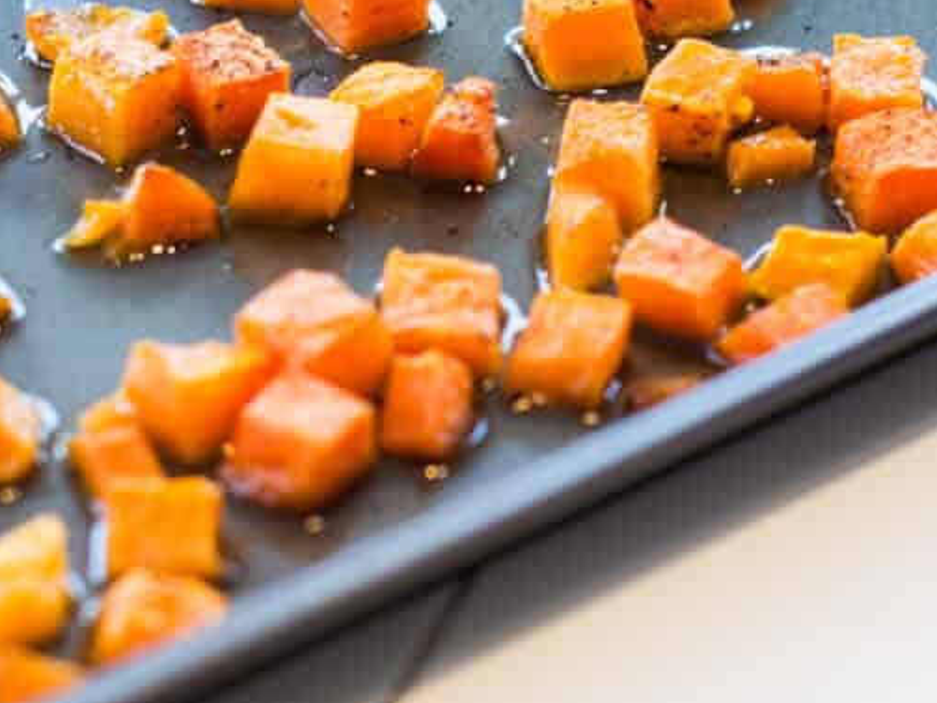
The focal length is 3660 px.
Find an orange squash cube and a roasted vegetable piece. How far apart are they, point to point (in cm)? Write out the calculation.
Orange squash cube: at (317, 330), depth ≈ 48.8 cm
Roasted vegetable piece: at (2, 595), depth ≈ 46.0 cm
Difference in the image plane ≈ 5.1 cm
Depth difference = 48.8 - 46.0 = 2.8 cm
Distance = √(difference in the image plane² + depth difference²) = √(5.1² + 2.8²) = 5.8 cm
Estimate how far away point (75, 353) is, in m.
0.504
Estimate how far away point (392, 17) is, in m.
0.559
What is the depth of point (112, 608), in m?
0.461
